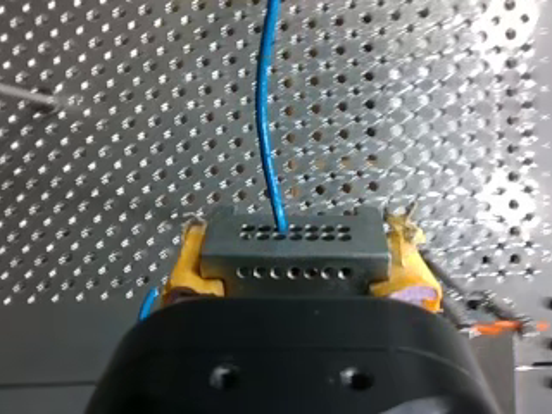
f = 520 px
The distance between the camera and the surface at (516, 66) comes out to 385mm.
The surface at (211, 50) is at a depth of 411mm.
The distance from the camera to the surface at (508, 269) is 390mm.
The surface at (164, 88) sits 416mm from the camera.
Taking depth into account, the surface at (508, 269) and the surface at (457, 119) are 121mm apart.
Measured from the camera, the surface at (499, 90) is 387mm away.
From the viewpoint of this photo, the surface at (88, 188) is 427mm away.
